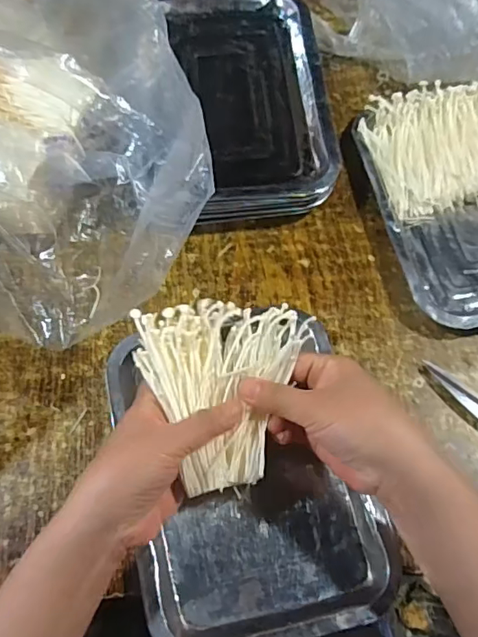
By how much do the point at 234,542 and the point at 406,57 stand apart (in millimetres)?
493

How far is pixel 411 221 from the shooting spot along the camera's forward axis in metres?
0.501

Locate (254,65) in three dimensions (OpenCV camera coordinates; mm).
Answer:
(14, -251, 545)

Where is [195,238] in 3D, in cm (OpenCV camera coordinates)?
(-4.3, -7.2, 48.9)

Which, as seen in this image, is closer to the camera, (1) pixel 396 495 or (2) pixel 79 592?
(2) pixel 79 592

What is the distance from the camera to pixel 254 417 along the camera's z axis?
0.353 metres

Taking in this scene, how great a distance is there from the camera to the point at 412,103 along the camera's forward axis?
533 millimetres

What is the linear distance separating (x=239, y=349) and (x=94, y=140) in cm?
23.2

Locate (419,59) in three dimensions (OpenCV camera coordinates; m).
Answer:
(0.175, -0.249, 0.539)

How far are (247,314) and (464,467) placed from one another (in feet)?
0.722

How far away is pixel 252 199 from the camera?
0.463 m

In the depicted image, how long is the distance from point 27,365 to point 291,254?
25.7 cm

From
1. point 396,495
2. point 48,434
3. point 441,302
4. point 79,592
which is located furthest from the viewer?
point 441,302

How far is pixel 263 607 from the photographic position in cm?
35.4

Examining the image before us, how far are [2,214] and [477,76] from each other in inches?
18.69

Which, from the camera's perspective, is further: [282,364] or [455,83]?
[455,83]

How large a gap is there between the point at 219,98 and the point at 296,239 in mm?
170

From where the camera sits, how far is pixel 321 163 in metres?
0.478

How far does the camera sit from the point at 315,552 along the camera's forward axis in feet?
1.218

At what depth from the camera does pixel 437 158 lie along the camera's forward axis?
51.5 centimetres

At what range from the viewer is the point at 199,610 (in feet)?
1.145

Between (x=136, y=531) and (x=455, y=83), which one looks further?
(x=455, y=83)

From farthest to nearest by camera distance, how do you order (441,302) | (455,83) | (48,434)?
(455,83)
(441,302)
(48,434)
